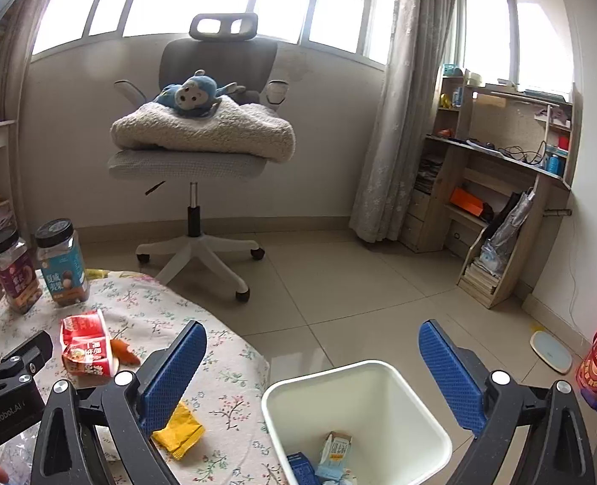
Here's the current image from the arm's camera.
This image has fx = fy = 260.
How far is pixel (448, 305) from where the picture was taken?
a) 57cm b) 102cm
b)
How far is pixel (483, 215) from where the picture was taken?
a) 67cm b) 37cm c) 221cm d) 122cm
d)
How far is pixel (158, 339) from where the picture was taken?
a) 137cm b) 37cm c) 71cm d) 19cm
b)
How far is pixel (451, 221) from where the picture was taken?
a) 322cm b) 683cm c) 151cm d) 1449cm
c)
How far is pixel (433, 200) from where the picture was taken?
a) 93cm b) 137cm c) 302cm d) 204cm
b)
